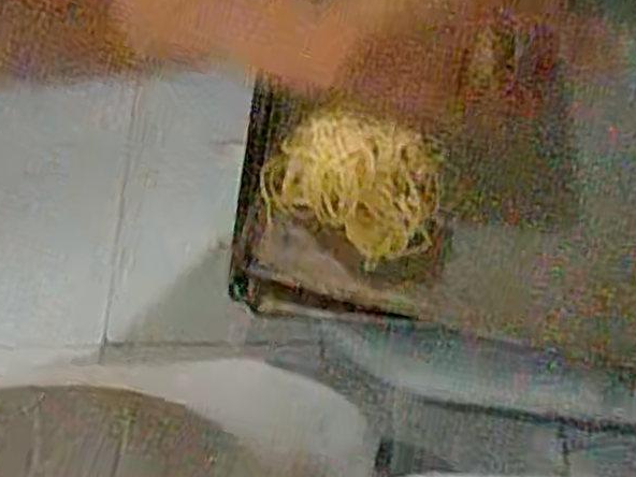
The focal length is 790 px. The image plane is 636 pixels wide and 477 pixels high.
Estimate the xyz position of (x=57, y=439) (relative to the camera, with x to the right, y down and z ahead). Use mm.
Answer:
(-163, 126, 513)

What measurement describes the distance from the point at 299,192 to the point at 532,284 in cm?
17.3

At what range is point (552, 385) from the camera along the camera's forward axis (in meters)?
0.54

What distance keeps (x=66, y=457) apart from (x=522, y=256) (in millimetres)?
327

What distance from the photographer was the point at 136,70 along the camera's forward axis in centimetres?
49.8

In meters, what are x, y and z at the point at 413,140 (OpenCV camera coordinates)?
(0.066, -0.067, 0.528)

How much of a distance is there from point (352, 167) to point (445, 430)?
0.20 meters

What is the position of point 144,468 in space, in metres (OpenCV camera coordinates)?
(-0.109, 0.146, 0.517)

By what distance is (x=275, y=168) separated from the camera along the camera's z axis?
548 mm

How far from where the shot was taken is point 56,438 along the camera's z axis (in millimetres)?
513

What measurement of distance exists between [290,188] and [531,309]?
0.19 meters

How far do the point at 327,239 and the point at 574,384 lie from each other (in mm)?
196

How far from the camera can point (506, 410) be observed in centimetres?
55.1

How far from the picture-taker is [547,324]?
53.7 centimetres

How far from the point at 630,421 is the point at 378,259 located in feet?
0.66

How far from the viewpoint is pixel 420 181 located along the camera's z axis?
0.54 metres

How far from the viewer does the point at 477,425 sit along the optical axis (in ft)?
1.82

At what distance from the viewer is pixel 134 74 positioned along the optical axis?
0.50m
